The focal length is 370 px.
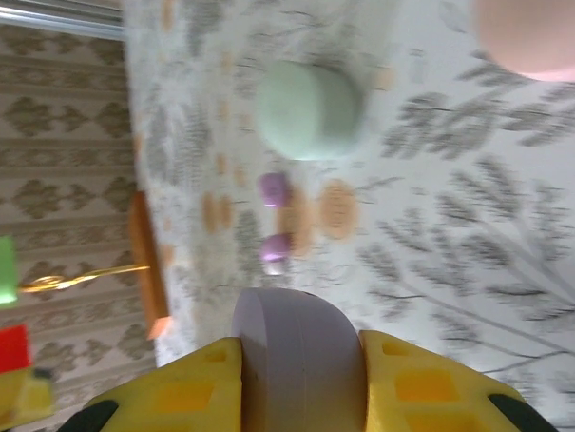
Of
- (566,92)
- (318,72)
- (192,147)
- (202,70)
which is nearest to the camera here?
(566,92)

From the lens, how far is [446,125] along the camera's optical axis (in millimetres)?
126

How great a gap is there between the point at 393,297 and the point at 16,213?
69.3 cm

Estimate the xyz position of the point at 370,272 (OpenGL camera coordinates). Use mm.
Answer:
(37, -25, -165)

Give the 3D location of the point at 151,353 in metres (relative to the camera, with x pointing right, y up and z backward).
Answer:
(-0.265, -0.268, -0.728)

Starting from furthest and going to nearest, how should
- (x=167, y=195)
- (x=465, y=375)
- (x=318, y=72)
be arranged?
1. (x=167, y=195)
2. (x=318, y=72)
3. (x=465, y=375)

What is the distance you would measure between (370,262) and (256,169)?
0.119m

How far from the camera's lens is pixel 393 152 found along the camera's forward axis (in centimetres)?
14.7

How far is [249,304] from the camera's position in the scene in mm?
93

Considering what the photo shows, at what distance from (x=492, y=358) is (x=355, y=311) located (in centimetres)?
6.7

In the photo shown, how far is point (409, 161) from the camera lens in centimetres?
14.1

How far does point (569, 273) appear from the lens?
0.097 m

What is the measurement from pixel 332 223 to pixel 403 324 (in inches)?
2.34

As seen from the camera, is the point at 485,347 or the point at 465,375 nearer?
the point at 465,375

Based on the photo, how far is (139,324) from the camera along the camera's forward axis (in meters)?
0.719

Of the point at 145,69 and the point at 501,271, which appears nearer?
the point at 501,271

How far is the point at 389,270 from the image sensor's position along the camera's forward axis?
15.5 cm

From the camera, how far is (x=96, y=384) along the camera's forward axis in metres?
0.678

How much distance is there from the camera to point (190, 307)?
43.2 centimetres

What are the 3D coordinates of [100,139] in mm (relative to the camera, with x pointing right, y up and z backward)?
(-351, 143, -698)

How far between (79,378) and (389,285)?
2.313 feet

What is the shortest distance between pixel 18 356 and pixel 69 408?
30.4 centimetres

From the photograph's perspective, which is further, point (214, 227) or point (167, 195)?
point (167, 195)
